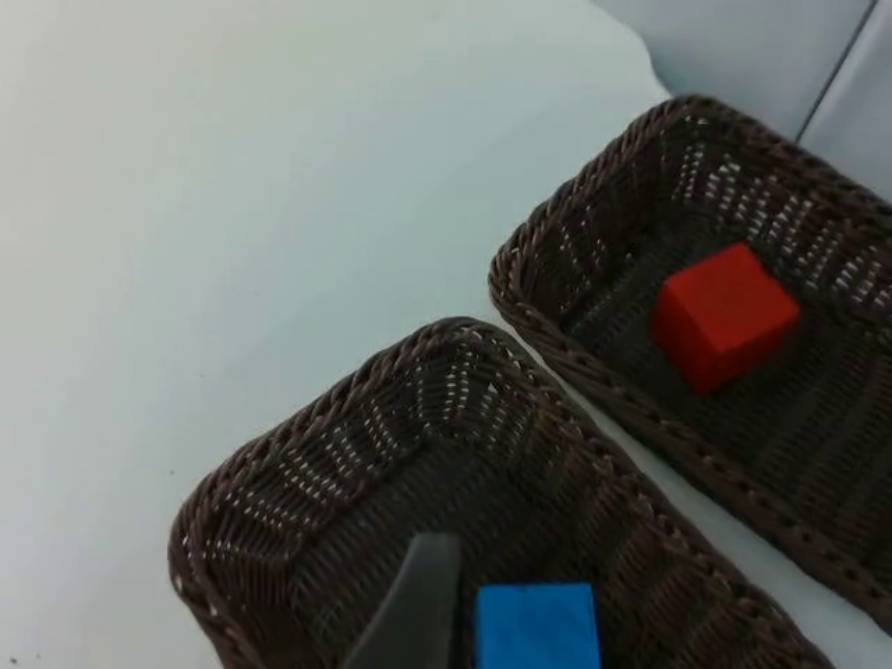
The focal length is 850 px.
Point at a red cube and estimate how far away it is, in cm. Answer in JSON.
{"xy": [726, 312], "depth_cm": 42.3}
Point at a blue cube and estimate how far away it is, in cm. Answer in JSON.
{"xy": [537, 627], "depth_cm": 35.8}
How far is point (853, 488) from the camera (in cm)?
43.9
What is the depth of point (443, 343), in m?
0.421
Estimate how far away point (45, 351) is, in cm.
48.8
